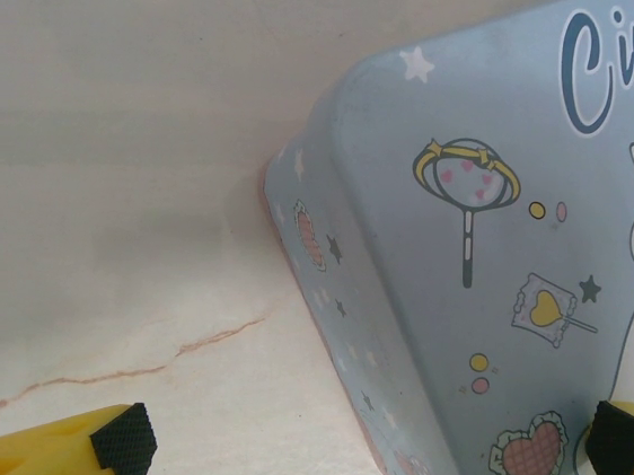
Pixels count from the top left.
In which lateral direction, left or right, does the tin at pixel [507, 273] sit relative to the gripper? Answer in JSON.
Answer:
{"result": "right"}
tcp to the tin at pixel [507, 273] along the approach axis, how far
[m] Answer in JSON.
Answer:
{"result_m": 0.008}
